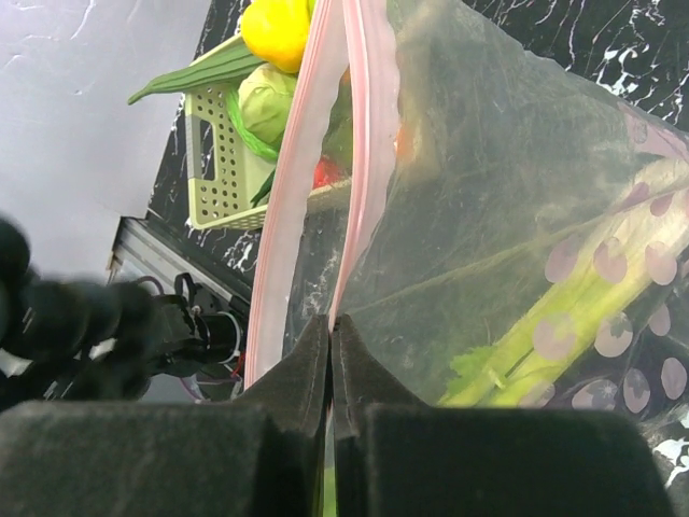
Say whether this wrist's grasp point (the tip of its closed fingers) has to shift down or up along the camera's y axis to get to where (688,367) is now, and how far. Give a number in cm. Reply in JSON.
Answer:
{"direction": "down", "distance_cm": 5.8}

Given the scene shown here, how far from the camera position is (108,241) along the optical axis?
0.770 meters

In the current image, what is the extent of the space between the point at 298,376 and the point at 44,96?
69.7 cm

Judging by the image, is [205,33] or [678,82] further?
[205,33]

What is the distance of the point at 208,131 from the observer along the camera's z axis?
1.956 feet

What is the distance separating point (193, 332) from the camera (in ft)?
1.649

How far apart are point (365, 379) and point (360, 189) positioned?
1.99 inches

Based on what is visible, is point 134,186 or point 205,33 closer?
point 205,33

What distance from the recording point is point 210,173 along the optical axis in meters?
0.581

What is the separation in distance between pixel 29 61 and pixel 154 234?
278 mm

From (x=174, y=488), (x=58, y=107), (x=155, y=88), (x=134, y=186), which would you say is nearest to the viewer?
(x=174, y=488)

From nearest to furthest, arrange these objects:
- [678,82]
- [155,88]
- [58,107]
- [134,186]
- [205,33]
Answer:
[678,82]
[155,88]
[58,107]
[205,33]
[134,186]

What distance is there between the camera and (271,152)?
545 mm

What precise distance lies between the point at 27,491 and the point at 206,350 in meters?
0.524

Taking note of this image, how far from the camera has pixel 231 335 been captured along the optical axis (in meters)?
0.578

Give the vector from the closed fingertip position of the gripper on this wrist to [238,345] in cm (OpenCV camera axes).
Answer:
(-12.9, 8.8, 43.4)

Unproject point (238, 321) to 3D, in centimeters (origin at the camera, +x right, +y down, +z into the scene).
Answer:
(-13.4, 8.0, 58.7)

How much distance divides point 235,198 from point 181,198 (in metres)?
0.154

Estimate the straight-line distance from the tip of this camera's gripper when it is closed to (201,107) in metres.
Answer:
0.496

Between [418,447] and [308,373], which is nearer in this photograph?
[418,447]

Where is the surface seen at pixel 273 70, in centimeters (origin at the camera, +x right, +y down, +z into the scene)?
(-7.1, -18.9, 47.0)

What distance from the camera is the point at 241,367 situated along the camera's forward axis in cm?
58.8

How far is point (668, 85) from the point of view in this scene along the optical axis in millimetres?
357

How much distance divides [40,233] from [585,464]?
808mm

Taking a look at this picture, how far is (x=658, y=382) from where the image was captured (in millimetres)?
332

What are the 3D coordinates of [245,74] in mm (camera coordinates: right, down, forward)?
(-111, -206, 523)

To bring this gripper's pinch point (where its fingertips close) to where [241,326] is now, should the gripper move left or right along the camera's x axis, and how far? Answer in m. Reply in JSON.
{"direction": "left", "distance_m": 0.126}
